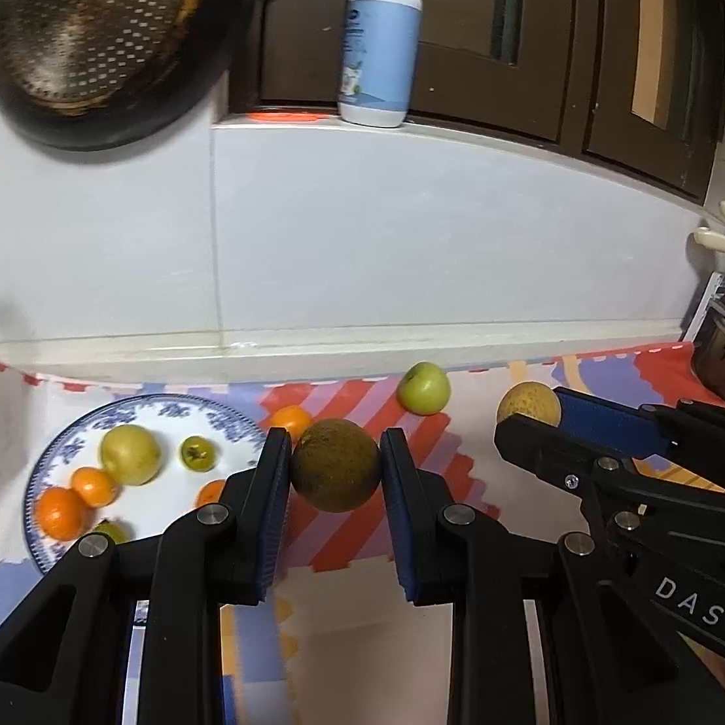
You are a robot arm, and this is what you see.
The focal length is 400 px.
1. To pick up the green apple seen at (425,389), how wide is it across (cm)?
4.8 cm
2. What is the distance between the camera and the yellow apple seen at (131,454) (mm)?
262 mm
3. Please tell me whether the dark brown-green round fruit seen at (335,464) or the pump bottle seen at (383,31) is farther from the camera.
the pump bottle
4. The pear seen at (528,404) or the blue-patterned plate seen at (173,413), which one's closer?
the pear
